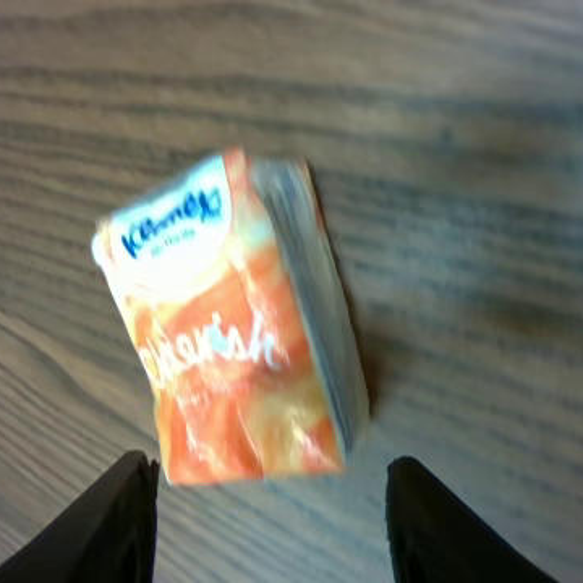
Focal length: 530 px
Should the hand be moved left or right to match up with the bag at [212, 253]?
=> left
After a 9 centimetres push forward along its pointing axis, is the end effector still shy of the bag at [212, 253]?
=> no
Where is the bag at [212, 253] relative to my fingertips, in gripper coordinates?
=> left: 1.6 centimetres; up: 3.0 centimetres; forward: 3.7 centimetres
